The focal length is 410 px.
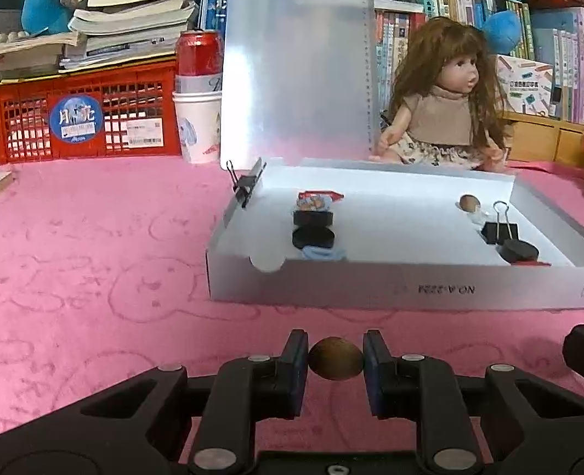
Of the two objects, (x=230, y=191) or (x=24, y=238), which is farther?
(x=230, y=191)

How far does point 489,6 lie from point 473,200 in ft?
1.480

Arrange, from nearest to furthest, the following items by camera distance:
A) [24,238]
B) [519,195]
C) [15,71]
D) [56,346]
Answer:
[56,346] < [24,238] < [519,195] < [15,71]

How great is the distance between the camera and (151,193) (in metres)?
0.447

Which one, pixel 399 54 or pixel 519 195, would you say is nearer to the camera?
pixel 519 195

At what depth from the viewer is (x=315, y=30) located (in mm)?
555

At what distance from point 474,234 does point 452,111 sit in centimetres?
26.2

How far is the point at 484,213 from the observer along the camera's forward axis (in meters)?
0.405

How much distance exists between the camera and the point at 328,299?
25.2 cm

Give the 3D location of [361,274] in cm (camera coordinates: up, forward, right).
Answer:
(-2.2, 24.2, 4.1)

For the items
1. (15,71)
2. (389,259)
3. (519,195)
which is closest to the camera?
(389,259)

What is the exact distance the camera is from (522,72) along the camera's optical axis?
1.911 feet

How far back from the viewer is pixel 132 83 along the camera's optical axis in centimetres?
56.9

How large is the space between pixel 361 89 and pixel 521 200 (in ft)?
0.926

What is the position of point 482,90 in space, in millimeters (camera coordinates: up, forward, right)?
(218, 526, 274)

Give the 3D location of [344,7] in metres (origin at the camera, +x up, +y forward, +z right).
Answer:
(0.352, 0.555, 0.072)

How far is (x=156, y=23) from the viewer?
525mm

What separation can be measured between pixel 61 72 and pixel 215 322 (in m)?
0.535

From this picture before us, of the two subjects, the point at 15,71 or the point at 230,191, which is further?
the point at 15,71

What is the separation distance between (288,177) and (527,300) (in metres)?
0.291

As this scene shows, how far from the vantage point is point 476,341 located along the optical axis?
0.222m

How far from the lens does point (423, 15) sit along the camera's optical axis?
554 mm

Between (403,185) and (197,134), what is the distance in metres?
0.291
